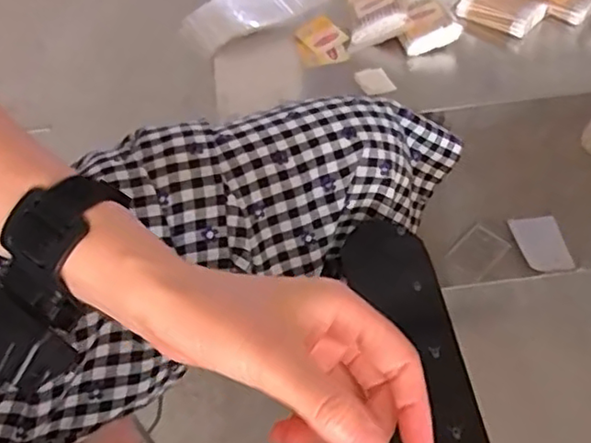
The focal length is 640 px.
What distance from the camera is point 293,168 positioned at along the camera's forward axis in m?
0.448

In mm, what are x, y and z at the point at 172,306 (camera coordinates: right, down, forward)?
(-53, 36, 275)

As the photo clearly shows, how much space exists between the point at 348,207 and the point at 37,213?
9.46 inches

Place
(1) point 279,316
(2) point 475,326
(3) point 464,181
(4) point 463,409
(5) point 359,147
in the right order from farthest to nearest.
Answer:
(3) point 464,181
(5) point 359,147
(2) point 475,326
(4) point 463,409
(1) point 279,316

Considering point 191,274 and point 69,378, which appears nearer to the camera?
point 191,274

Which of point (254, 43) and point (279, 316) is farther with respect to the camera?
point (254, 43)

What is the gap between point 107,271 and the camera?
0.288m

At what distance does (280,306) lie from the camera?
276mm

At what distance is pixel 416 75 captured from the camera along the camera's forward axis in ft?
1.971

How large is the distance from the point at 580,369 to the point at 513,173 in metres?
0.715

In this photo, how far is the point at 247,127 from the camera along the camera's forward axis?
461mm

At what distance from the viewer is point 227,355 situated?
0.263 m

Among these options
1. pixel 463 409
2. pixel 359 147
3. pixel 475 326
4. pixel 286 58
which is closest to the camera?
pixel 463 409

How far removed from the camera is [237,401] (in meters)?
0.859

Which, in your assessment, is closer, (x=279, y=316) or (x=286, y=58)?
(x=279, y=316)

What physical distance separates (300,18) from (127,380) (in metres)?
0.399

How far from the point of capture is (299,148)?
453 millimetres

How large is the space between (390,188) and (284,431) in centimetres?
24.2

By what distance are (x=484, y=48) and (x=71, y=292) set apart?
18.96 inches

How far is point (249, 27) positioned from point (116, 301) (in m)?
0.412

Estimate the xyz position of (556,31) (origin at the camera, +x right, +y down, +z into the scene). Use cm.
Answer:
(26.5, -19.3, 63.9)

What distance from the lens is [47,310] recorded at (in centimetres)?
30.8

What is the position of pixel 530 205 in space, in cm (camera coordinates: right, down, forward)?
(39.1, -2.6, 105.1)
